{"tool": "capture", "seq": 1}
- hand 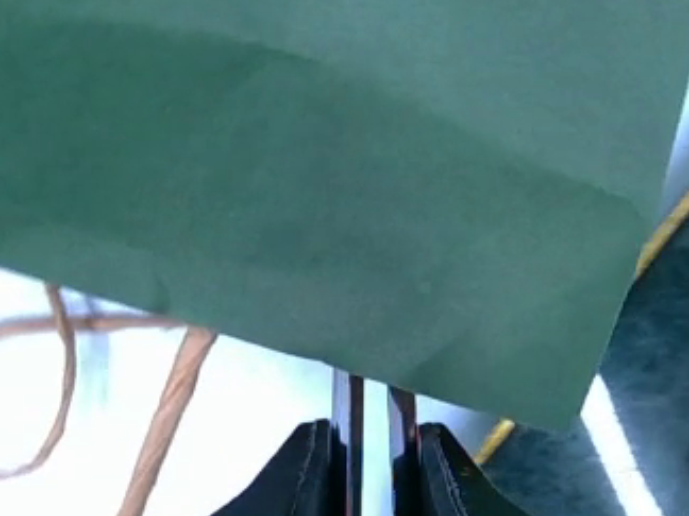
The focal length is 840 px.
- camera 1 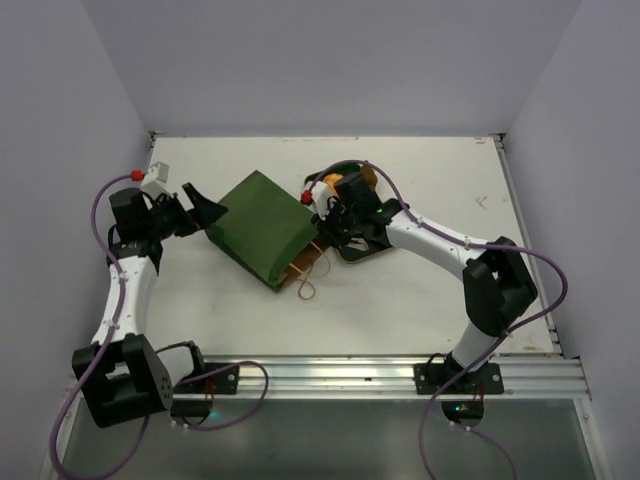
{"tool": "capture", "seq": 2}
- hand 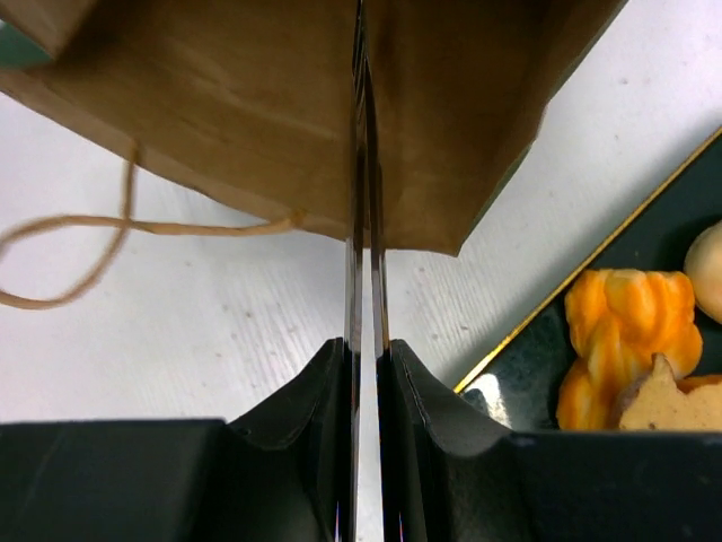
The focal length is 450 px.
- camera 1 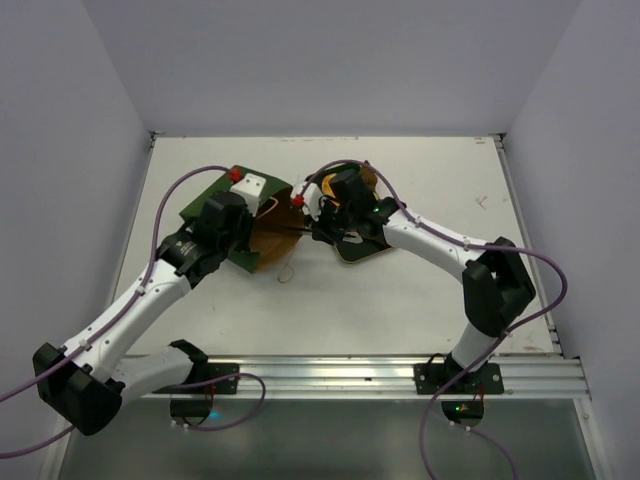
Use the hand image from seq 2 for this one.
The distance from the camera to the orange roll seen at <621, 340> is 24.4 centimeters.
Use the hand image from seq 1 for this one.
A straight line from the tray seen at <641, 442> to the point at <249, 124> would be 16.7 centimeters long.
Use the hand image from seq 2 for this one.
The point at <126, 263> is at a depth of 28.1 centimeters.
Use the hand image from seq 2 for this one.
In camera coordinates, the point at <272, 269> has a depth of 27.7 centimeters.
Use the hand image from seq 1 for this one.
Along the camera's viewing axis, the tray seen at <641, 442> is 24.0 centimeters out.
